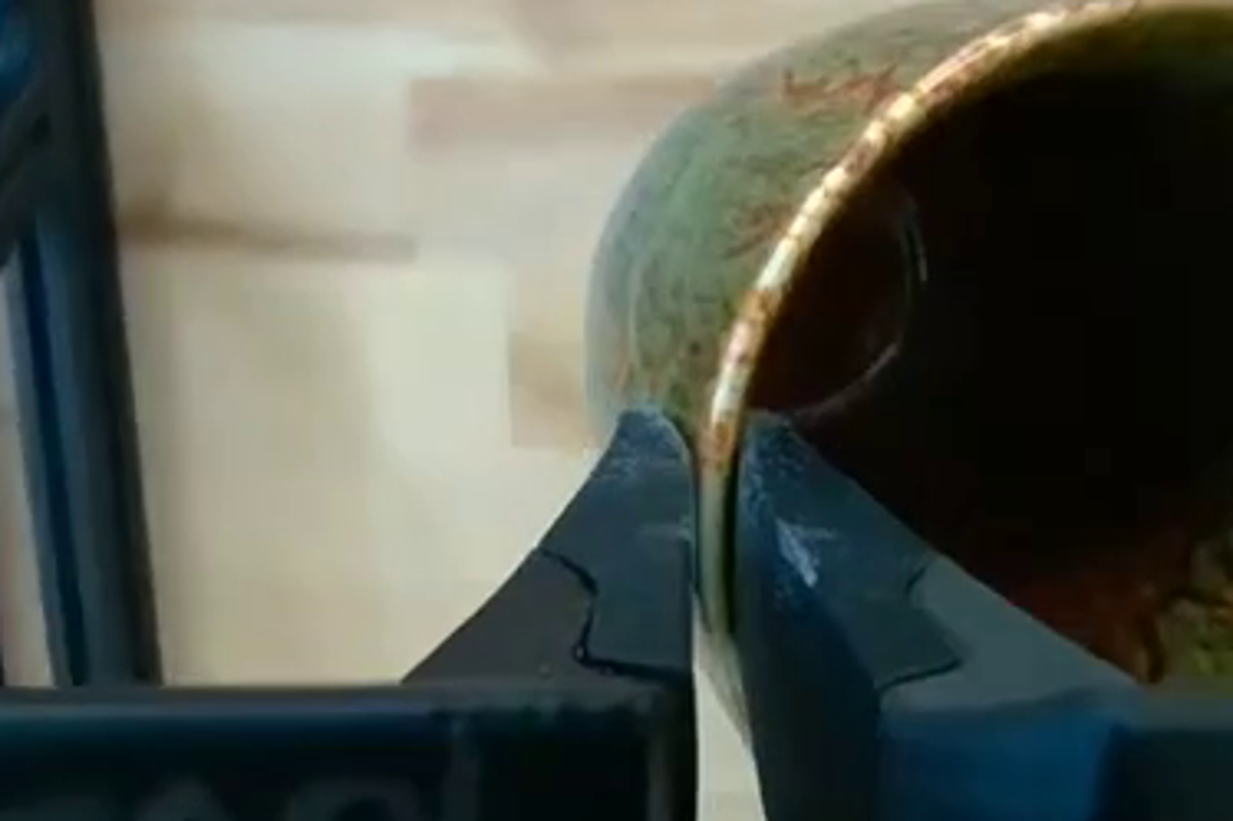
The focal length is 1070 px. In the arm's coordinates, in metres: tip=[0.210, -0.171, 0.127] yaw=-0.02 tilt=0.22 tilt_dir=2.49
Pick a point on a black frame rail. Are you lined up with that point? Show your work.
Black frame rail: pixel (18, 248)
Going straight down, the gripper lands at: (775, 247)
Gap right in the picture ≈ -0.180 m
Gap up in the picture ≈ -0.003 m
Picture right, in the arm's axes = (cos(yaw), sin(yaw)) = (cos(-0.02), sin(-0.02)) = (1.000, -0.020)
Picture up, in the arm's axes = (-sin(yaw), cos(yaw)) = (0.020, 1.000)
Move = gap right * picture right + gap up * picture up = -0.180 * (1.000, -0.020) + (-0.003) * (0.020, 1.000) = (-0.180, 0.001) m
Goal = tip + move = (0.210, -0.171) + (-0.180, 0.001) = (0.030, -0.170) m
Length of the move = sqrt((-0.180)^2 + 0.001^2) = 0.180 m
Lined up (within 0.02 m)? 0.180 >= 0.02, so no
